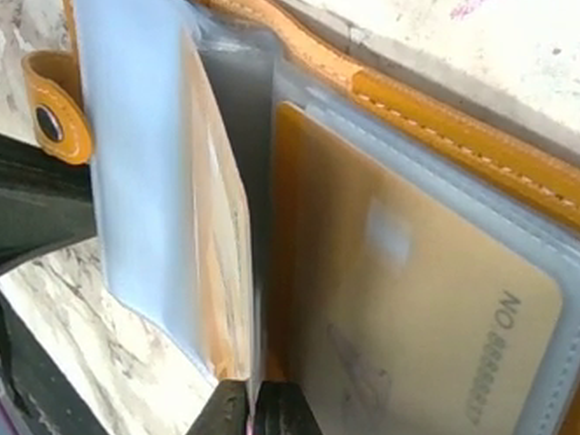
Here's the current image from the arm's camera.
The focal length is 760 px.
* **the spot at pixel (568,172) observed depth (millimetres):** 88
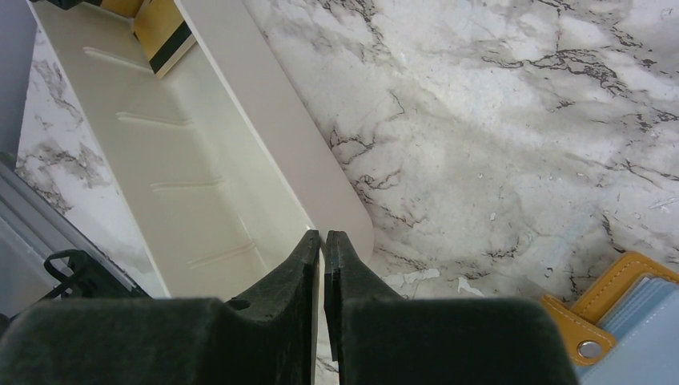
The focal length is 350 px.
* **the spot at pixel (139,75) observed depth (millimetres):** 260
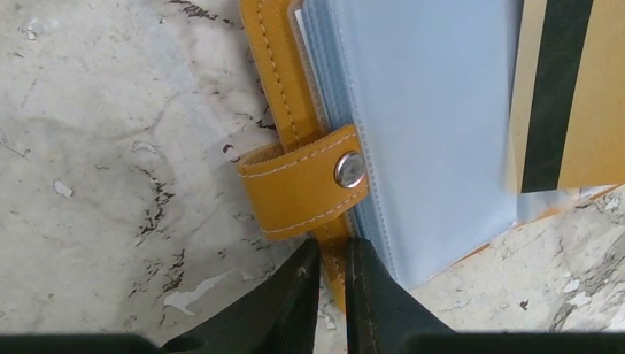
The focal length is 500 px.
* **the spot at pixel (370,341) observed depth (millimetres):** 73
